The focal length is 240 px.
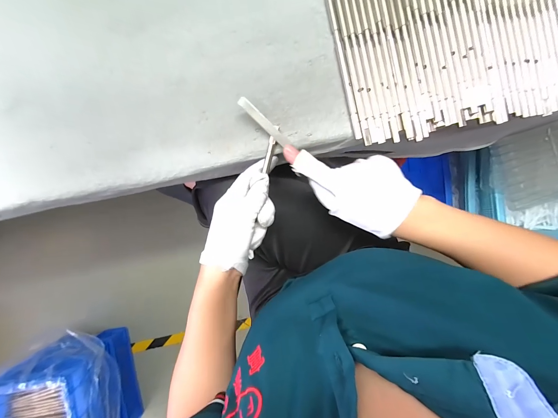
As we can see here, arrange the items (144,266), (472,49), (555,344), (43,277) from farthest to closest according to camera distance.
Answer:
1. (144,266)
2. (43,277)
3. (472,49)
4. (555,344)

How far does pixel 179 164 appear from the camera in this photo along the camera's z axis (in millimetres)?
279

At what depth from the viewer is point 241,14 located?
27.0cm

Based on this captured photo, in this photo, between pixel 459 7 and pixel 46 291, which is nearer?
pixel 459 7

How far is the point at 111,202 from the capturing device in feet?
4.125

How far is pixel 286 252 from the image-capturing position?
0.370 metres

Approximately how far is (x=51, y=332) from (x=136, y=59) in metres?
1.390

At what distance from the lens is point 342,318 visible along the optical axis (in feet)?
0.683

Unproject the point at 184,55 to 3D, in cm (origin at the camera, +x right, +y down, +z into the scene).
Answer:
(-10.7, -17.2, 27.5)

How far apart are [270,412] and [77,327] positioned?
1454 mm

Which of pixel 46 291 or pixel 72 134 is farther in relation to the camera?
pixel 46 291

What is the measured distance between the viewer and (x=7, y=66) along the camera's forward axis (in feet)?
0.897

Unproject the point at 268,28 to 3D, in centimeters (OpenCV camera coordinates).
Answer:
(-1.1, -20.1, 27.2)

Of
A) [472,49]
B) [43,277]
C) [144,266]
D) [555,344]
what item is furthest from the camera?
[144,266]

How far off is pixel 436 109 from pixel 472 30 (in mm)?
90

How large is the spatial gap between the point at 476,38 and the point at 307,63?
0.588 ft

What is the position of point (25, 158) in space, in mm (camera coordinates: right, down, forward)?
(-296, -59, 286)

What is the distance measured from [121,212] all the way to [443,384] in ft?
4.923

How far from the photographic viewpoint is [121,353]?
0.951 metres

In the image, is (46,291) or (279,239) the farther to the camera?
(46,291)

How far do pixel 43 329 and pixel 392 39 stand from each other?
1597 millimetres

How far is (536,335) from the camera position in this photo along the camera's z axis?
15.4cm

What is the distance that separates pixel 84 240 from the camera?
1.170m
